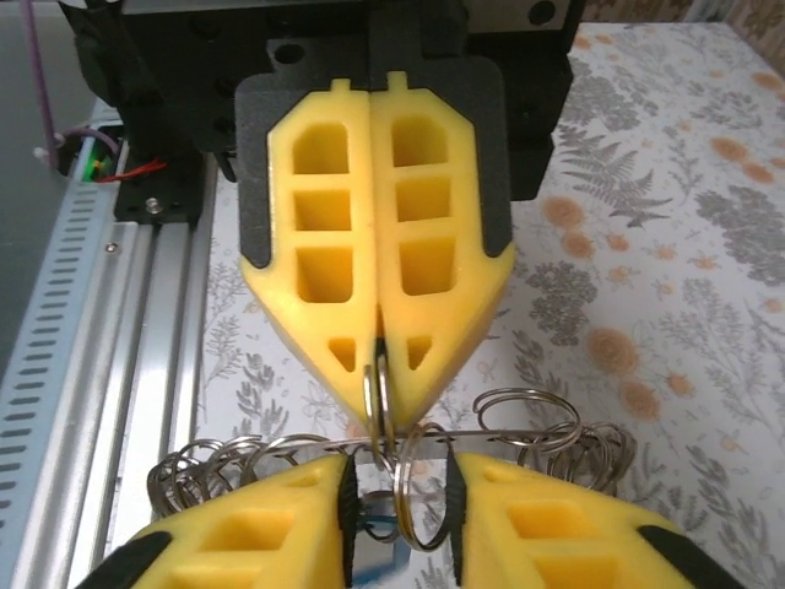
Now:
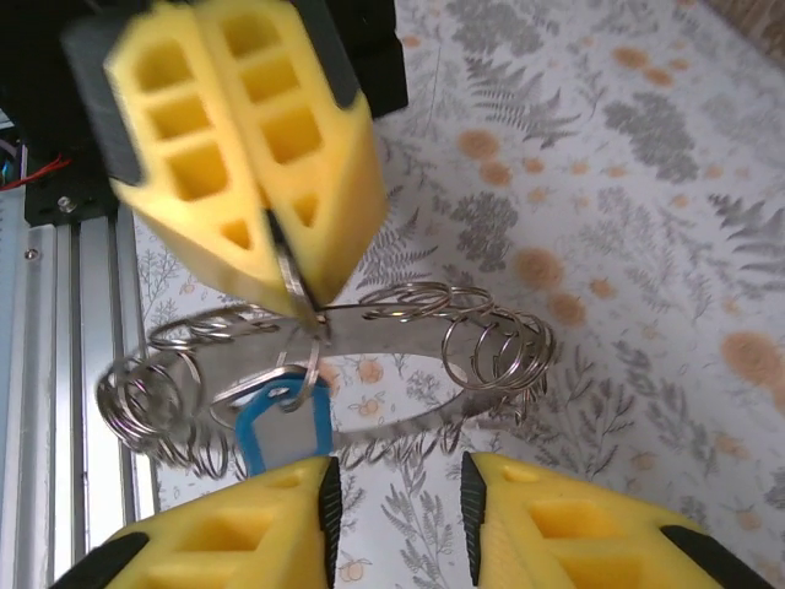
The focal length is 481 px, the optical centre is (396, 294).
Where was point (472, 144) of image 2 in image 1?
[557, 211]
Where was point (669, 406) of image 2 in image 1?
[746, 532]
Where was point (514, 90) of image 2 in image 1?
[605, 163]
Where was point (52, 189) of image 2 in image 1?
[143, 189]
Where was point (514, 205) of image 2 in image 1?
[594, 280]
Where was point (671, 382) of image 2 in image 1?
[750, 504]
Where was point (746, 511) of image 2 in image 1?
out of view
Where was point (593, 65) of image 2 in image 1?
[689, 151]
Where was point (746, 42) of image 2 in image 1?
out of view
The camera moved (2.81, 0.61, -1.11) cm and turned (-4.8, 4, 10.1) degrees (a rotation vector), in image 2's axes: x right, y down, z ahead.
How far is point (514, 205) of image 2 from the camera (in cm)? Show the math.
Match in image 1: (594, 280)
Lens distortion: small
Corrected for the turn = (594, 280) rotated by (4.8, -4, -10.1) degrees = (549, 209)
Parallax in x = 549 − 514 = 35 px
Pixels from centre = 549 − 396 = 153 px
Depth = (focal length × move right − pixels from centre × move ahead) / parallax = (481 × 2.81 − 153 × (-1.11)) / 35 = (1351.61 − (-169.83)) / 35 = 1521.44 / 35 = 43.5 cm
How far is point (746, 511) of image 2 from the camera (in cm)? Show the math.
Match in image 1: out of view, so can't triangulate
Depth by eye ≈ 30.6 cm
